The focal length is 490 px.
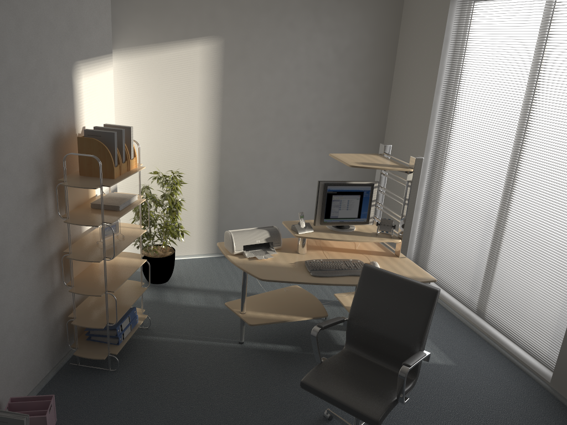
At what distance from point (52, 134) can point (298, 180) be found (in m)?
2.95

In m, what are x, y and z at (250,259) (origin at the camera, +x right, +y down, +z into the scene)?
(-0.26, 0.36, 3.75)

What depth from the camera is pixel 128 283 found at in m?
3.98

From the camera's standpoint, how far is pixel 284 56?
5.05m

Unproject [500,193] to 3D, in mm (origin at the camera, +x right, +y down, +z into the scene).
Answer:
(1844, -157, 4166)

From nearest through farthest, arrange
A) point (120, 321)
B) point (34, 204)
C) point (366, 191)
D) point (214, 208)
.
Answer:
point (34, 204), point (120, 321), point (366, 191), point (214, 208)

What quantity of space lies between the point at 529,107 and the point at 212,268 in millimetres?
3332

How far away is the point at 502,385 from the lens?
3.69 meters

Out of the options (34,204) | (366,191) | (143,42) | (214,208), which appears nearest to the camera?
(34,204)

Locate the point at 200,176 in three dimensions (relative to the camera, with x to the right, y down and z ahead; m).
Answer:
(-0.88, -0.38, 5.17)

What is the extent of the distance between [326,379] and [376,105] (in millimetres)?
3649

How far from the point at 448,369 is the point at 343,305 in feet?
3.36

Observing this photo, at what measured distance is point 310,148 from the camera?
548 centimetres

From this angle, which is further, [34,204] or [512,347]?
[512,347]

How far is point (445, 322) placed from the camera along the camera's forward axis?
4.52m

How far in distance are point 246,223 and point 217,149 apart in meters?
0.93

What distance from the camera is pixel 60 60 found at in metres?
3.13

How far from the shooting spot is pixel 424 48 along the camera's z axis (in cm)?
497

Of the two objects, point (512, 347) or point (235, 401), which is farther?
point (512, 347)

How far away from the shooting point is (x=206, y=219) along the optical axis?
5.36m

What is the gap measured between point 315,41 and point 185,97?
1.47 metres

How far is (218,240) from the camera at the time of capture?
549 cm
